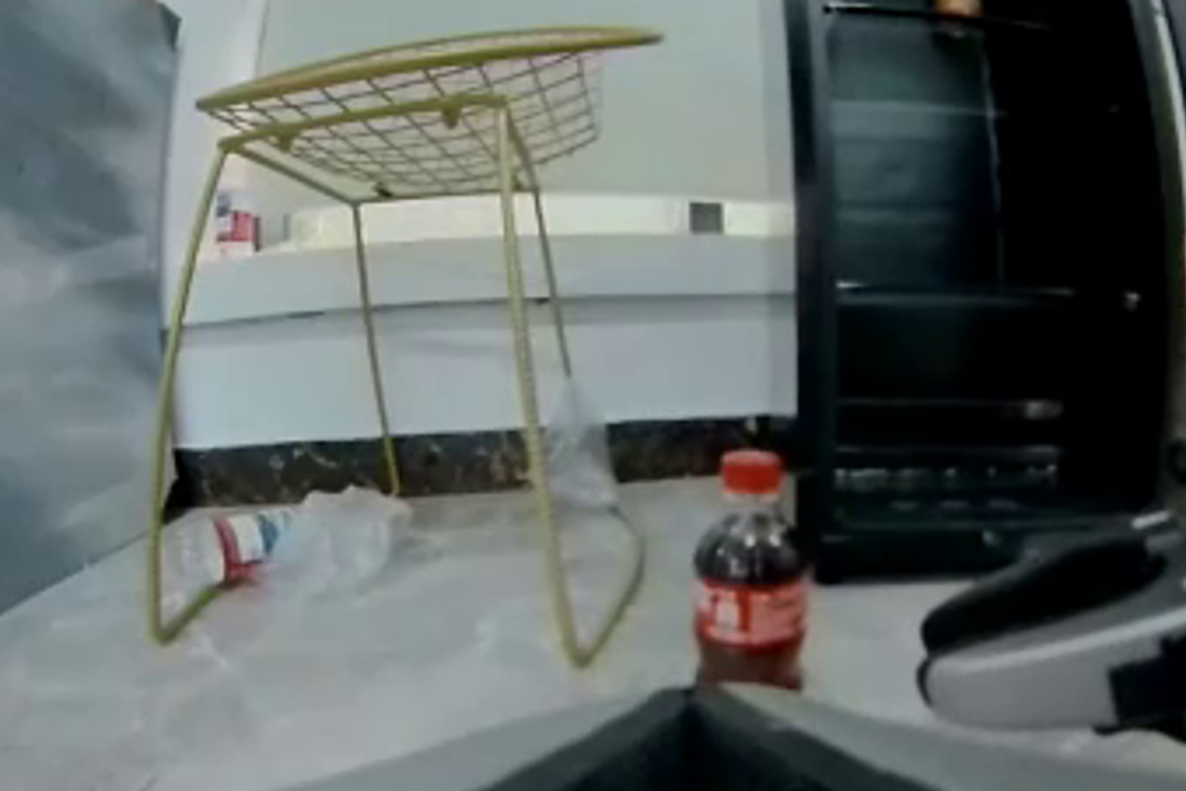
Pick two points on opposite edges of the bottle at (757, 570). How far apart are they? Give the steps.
Physical size ≈ 5.3 cm
Edges: (697, 570), (806, 570)
Apparent size = 806 - 697 = 109 px
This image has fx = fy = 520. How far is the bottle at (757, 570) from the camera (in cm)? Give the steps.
Distance from the camera = focal length × physical size / apparent size = 520 × 5.3 / 109 = 25.3 cm
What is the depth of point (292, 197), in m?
0.875
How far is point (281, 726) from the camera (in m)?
0.258
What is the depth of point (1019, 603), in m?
0.198
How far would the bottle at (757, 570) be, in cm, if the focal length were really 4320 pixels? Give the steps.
Distance from the camera = focal length × physical size / apparent size = 4320 × 5.3 / 109 = 210.1 cm
